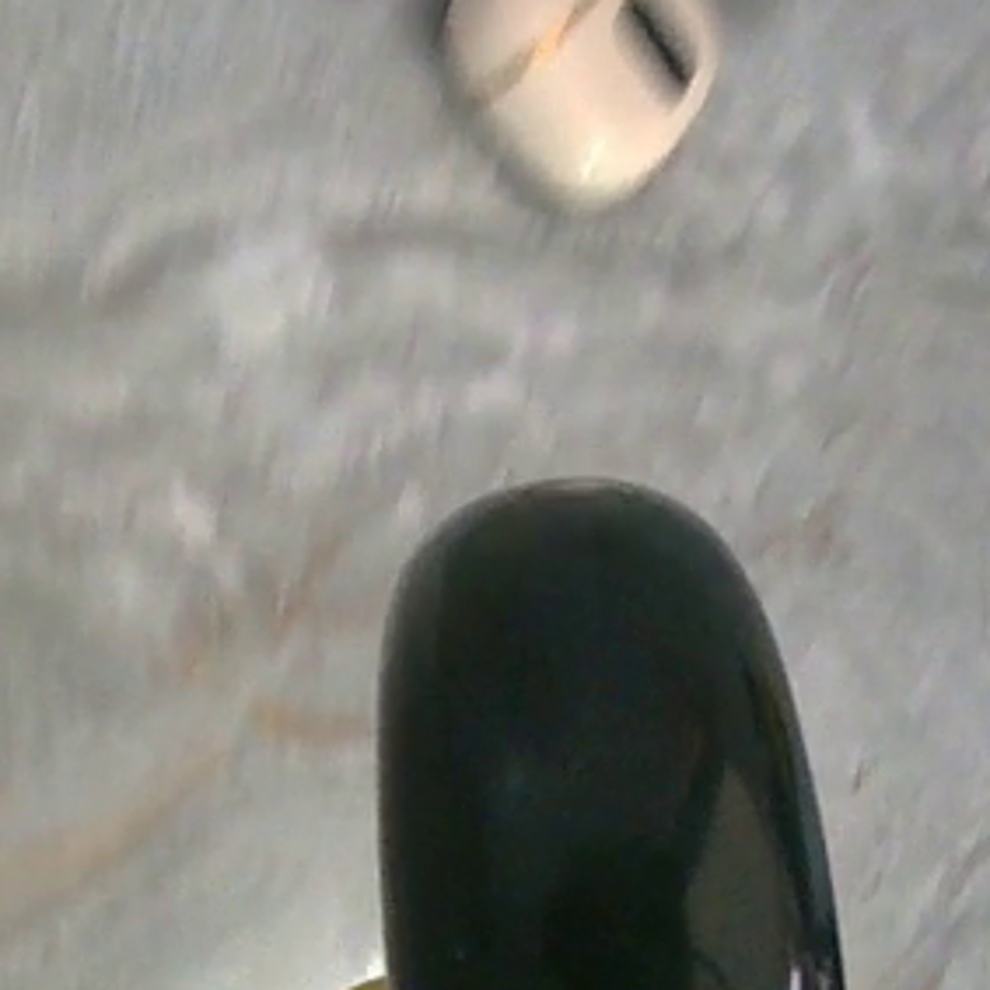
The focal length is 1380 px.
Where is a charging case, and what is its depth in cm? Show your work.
Pixel: (603, 879)
Edge pixels: (385, 965), (835, 923)
Apparent size = √((835 − 385)² + (965 − 923)²) = 452 px
Real size ≈ 2.0 cm
Depth = focal length × real size / apparent size = 1380 × 2.0 / 452 = 6.1 cm
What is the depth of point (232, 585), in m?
0.18
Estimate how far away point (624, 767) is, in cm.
6.0
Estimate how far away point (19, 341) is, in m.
0.17
